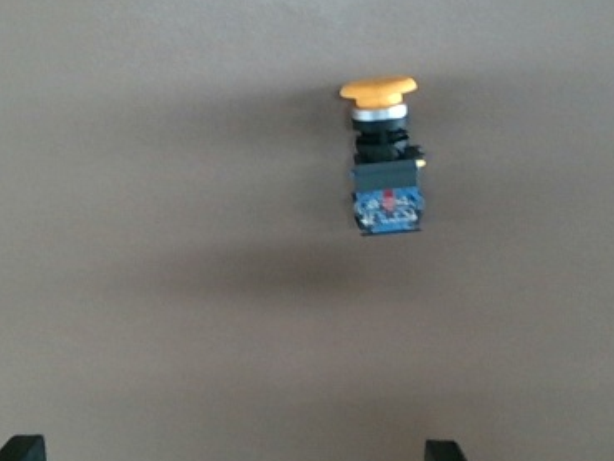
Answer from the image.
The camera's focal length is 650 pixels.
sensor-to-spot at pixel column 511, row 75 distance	35 cm
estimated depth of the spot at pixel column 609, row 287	38 cm
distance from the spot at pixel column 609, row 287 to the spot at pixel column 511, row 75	14 cm
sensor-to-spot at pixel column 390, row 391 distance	40 cm
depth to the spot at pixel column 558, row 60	34 cm
